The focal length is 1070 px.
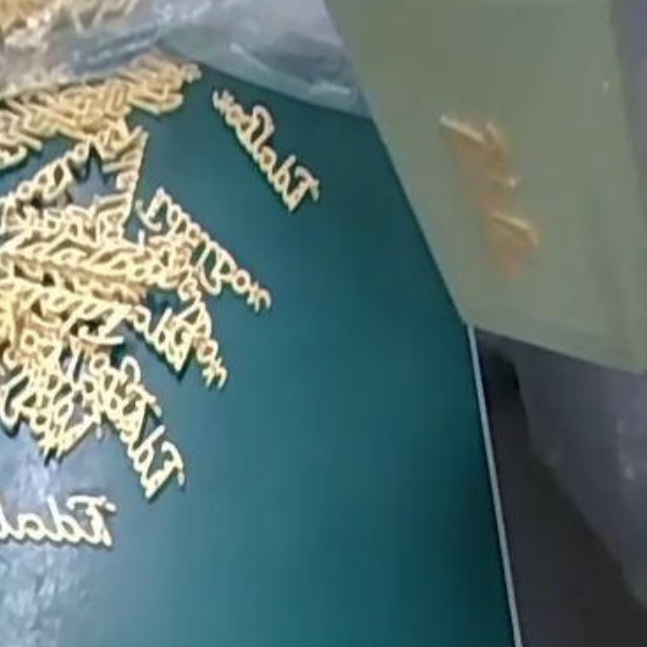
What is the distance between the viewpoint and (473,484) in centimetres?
30.2

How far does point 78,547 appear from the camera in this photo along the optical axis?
27.7cm

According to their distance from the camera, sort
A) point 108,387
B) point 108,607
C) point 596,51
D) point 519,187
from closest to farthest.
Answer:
1. point 596,51
2. point 519,187
3. point 108,607
4. point 108,387

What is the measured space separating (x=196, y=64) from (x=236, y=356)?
114 mm

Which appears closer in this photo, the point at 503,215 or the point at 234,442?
the point at 503,215

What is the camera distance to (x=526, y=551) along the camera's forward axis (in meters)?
0.92

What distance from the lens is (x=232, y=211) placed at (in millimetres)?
345

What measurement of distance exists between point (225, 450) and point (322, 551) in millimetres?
39

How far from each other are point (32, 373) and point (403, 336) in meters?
0.11

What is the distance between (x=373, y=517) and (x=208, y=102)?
0.16 m

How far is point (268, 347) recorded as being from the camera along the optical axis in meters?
0.32

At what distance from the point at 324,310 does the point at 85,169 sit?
0.310ft

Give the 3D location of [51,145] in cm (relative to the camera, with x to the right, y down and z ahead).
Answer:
(-9.1, -6.0, 35.3)

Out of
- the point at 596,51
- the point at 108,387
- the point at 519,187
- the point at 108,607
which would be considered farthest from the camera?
the point at 108,387

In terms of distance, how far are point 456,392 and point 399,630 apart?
7.3 centimetres

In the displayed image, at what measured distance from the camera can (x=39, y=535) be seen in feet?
0.91

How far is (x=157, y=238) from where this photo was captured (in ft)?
1.09

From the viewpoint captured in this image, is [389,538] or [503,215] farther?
[389,538]

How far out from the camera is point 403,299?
333 millimetres

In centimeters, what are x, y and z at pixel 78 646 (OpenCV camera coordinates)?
(-6.1, 8.0, 26.4)

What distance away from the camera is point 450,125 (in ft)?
0.68

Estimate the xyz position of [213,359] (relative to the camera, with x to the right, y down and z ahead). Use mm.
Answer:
(-32, 11, 313)

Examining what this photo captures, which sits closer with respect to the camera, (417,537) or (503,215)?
(503,215)
